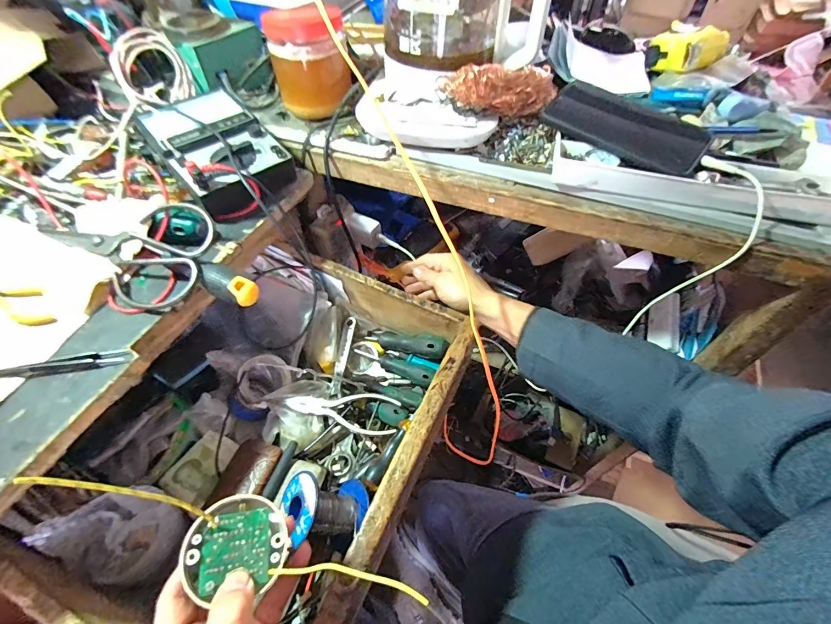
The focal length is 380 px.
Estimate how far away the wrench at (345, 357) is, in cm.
49.4
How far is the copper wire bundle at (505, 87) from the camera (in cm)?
42.2
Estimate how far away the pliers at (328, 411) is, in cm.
44.3
